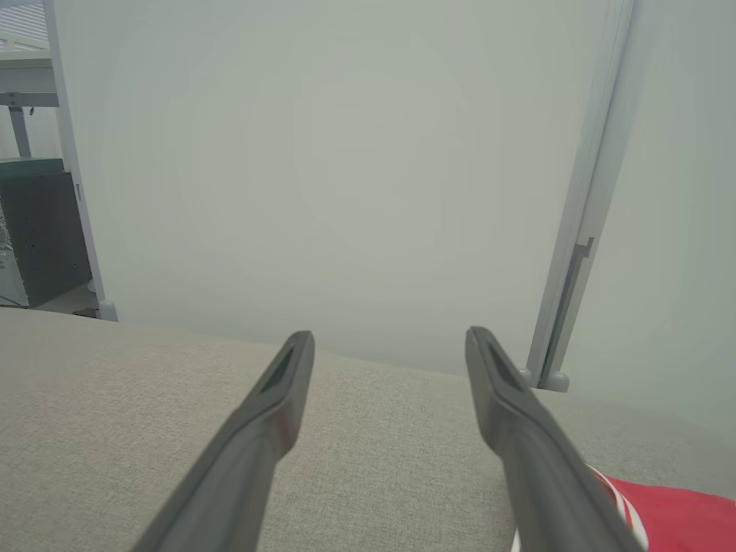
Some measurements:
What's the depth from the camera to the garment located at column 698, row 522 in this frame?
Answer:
19.8 centimeters
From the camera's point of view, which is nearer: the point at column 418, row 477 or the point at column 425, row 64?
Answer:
The point at column 418, row 477
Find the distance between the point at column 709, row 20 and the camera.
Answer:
52.3 centimeters
